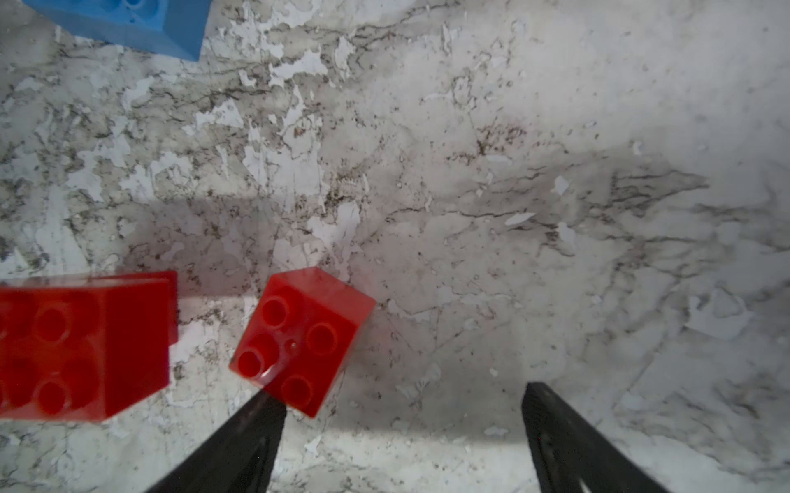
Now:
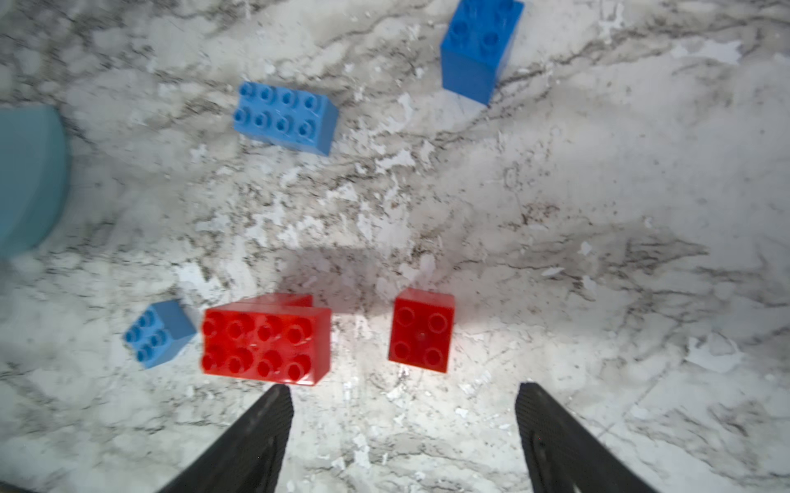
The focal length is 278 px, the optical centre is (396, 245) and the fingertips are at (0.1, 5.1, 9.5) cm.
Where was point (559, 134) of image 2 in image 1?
[523, 31]
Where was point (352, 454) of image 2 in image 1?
out of view
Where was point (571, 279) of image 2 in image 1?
[543, 228]
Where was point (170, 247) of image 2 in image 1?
out of view
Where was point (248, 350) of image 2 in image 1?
out of view
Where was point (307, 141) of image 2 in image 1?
[142, 19]
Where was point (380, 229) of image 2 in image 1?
[278, 167]
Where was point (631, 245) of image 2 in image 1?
[617, 179]
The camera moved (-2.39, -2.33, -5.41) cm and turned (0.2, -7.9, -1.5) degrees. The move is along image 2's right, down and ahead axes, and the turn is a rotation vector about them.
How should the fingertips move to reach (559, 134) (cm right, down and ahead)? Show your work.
In image 1: (523, 31)
Lens distortion: small
Without the rotation = (523, 31) rotated by (-0.2, 7.9, 1.5) degrees = (579, 20)
Disparity in y = 20 - 134 = -114 px
Pixels from centre = 20 - 245 = -225 px
Depth = (focal length · move down - pixels from centre · move ahead) / disparity = (278 · (-2.33) - (-225) · (-5.41)) / (-114) = (-647.74 - 1217.25) / (-114) = -1864.99 / (-114) = 16.4 cm
Right of the camera ≈ 9.6 cm
Down from the camera ≈ -6.1 cm
Offset = (right, down, depth) - fingertips = (9.6, -6.1, 16.4) - (0.1, 5.1, 9.5) = (9.5, -11.2, 6.9) cm
Between the fingers? no
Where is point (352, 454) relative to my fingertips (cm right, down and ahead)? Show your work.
In image 1: out of view, so can't triangulate
Estimated depth ≈ 18.7 cm
Right of the camera ≈ -3.0 cm
Down from the camera ≈ 13.2 cm
Offset = (right, down, depth) - fingertips = (-3.0, 13.2, 18.7) - (0.1, 5.1, 9.5) = (-3.1, 8.1, 9.2) cm
Between the fingers? no
